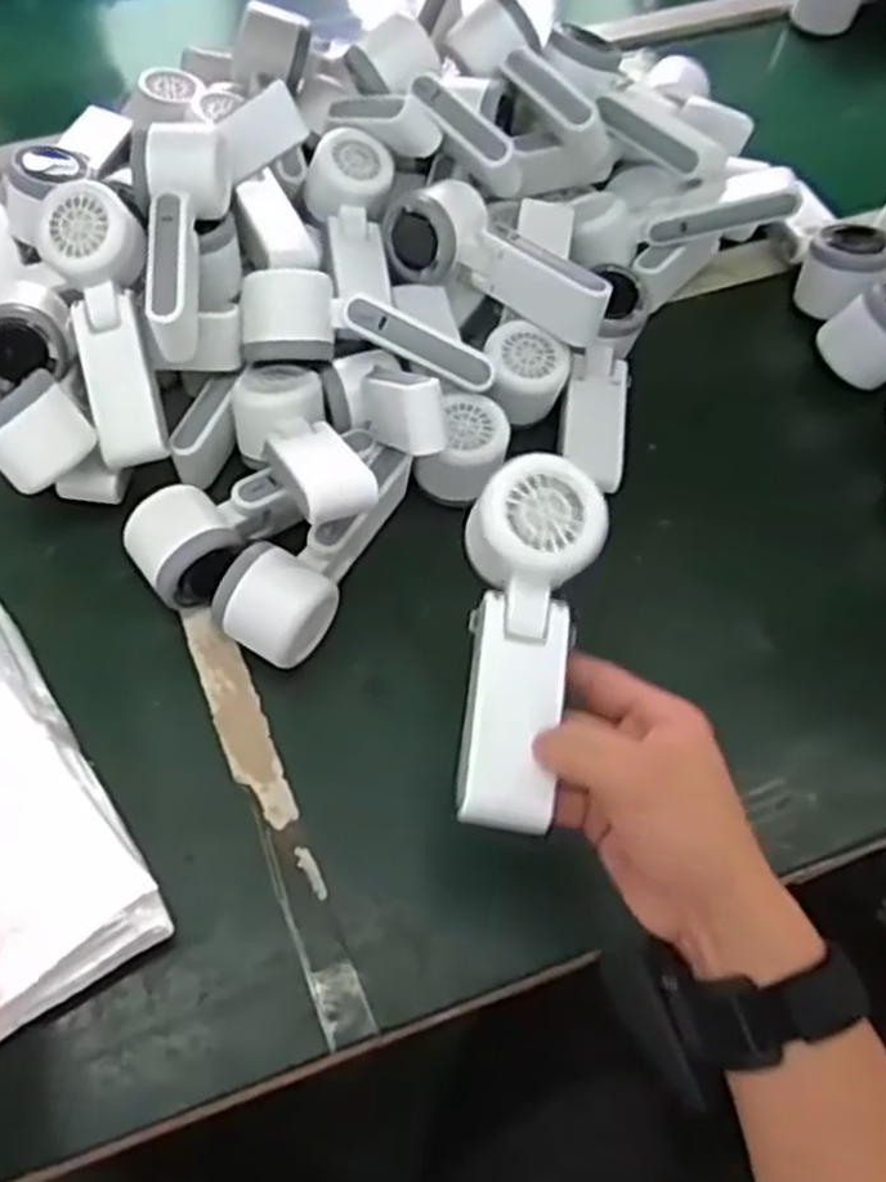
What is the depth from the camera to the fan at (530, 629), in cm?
44.3
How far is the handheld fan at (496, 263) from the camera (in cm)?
64.2
